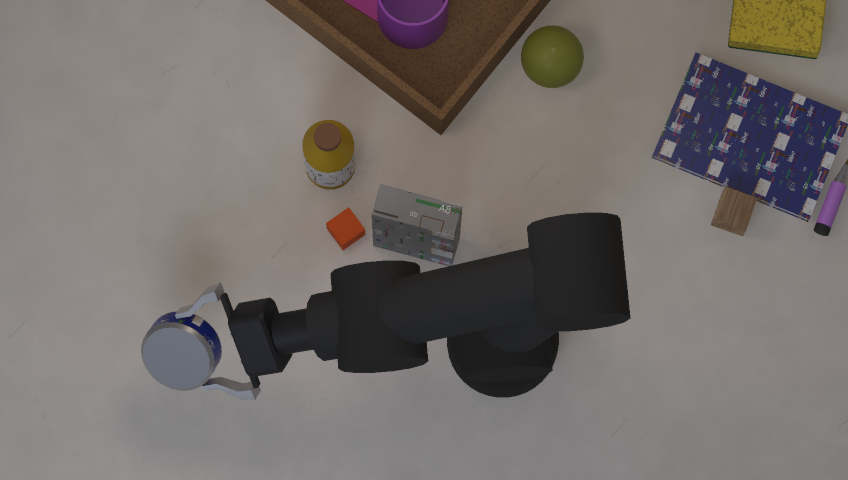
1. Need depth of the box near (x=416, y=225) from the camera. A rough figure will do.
12 feet.
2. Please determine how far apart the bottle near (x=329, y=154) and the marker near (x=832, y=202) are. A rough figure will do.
2 feet.
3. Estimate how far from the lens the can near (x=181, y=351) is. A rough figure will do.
12 feet.
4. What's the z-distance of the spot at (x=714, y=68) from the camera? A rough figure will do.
13 feet.
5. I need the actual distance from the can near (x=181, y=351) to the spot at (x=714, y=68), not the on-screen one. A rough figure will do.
2 feet.
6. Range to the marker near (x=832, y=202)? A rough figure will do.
13 feet.
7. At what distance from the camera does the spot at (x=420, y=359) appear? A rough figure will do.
12 feet.
